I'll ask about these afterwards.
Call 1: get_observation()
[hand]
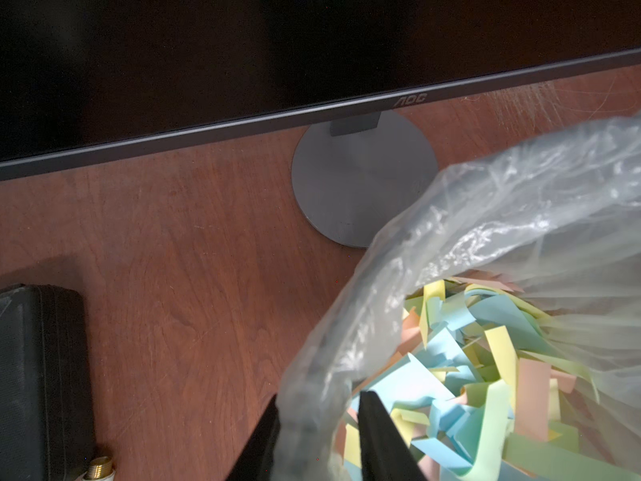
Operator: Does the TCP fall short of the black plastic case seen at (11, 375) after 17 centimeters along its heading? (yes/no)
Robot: No
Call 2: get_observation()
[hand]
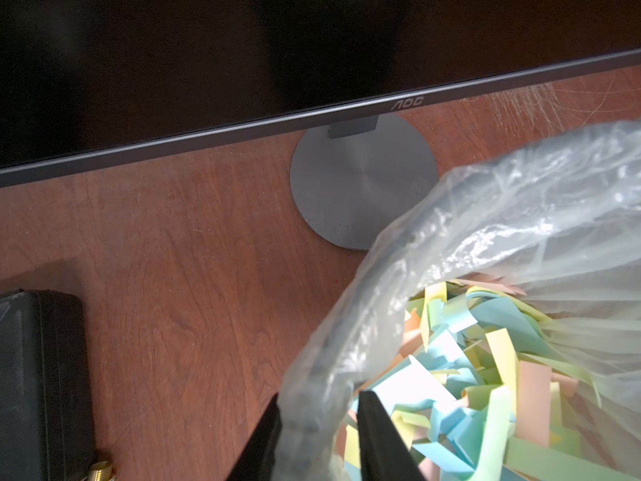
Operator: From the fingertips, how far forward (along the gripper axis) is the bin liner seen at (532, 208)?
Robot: ~3.9 centimeters
